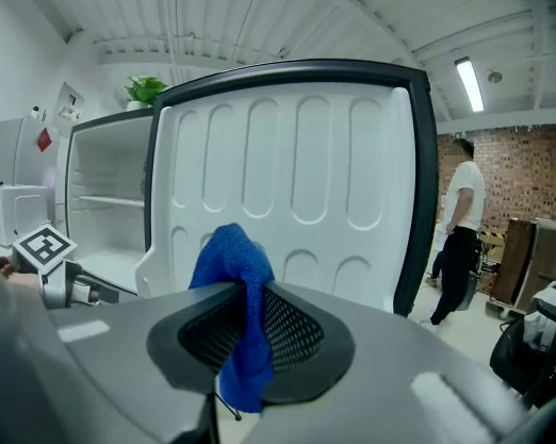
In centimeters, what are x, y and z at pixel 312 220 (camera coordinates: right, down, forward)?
(3.8, -0.1, 17.9)

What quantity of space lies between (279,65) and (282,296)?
0.233m

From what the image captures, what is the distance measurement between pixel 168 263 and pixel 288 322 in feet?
0.792

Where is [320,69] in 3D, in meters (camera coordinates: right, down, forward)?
(0.054, -0.169, 0.135)

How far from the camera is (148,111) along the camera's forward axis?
22.8cm

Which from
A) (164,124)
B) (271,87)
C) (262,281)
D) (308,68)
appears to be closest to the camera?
(262,281)

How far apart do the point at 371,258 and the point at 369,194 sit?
7.0 centimetres

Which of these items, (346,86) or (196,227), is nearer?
(346,86)

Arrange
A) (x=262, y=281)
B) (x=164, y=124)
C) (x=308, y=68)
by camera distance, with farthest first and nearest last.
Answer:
(x=164, y=124), (x=308, y=68), (x=262, y=281)

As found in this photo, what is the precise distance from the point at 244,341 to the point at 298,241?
11.4cm

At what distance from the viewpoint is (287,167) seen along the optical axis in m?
0.176

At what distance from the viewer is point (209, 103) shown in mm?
179

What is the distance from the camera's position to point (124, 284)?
30.0cm

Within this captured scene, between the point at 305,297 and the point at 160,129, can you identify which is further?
the point at 160,129

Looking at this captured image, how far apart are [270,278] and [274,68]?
0.734 feet

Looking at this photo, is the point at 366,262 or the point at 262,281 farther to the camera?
the point at 366,262

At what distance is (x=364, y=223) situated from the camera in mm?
168

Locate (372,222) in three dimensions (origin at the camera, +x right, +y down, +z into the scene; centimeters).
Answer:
(10.2, 0.2, 16.6)

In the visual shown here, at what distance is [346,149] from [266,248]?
5.72 inches

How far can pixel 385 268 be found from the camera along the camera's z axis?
0.527 feet

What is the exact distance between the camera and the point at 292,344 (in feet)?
0.253

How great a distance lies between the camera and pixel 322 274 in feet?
0.609

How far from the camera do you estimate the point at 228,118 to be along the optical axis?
17.8 cm
